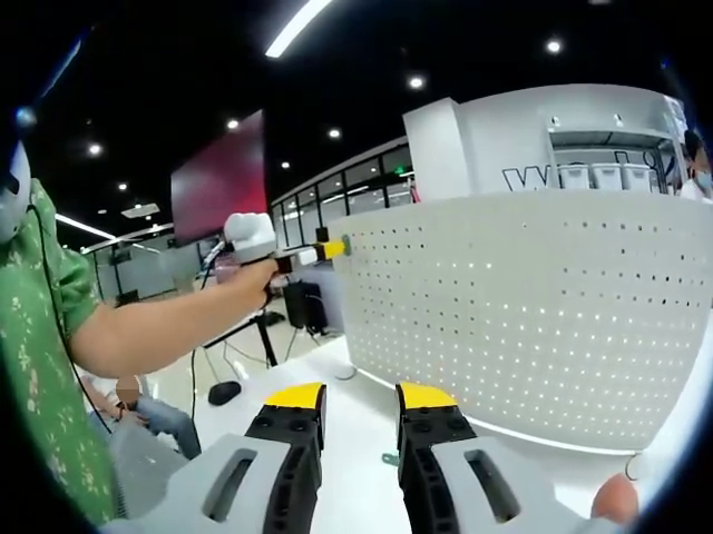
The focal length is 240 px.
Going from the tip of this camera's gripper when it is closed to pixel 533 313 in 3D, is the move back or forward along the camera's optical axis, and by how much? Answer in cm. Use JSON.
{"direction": "forward", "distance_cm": 10.2}

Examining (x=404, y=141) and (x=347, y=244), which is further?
(x=404, y=141)

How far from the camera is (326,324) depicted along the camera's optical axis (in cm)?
275.9

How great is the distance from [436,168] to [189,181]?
8.081 ft

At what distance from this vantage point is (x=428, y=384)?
390 mm

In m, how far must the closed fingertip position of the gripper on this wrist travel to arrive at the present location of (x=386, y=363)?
0.369

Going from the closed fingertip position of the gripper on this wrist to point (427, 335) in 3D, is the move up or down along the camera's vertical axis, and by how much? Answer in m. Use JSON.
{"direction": "down", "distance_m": 0.044}

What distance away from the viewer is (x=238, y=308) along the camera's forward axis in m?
0.307

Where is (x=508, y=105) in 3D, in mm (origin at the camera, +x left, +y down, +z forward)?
(-1664, -1919, 1718)

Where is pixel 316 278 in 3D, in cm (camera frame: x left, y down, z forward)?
(50.4, 3.9, 269.7)

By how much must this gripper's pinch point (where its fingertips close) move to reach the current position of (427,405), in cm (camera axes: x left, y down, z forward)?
(-1.6, -0.2, -4.5)

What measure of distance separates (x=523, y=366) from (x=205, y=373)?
281.0 cm

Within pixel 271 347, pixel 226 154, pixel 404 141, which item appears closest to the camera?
pixel 226 154

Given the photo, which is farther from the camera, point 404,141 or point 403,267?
point 404,141

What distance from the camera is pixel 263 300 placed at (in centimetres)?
34.6

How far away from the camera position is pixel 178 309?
0.238 meters

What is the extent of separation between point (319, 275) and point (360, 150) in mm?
2797

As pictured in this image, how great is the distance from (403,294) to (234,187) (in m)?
0.603

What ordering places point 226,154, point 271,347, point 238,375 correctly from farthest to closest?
point 238,375 → point 271,347 → point 226,154

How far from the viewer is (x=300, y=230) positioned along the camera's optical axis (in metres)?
5.354

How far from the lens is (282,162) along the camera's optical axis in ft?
14.074

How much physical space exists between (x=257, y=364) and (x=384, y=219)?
7.716 ft

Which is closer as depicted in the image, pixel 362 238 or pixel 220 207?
pixel 362 238

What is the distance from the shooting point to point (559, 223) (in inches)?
7.21

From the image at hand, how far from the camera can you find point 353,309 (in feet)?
1.672

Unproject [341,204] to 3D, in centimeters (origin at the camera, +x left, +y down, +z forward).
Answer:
(39.5, -148.0, 472.2)

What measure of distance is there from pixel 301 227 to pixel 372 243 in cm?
524.1
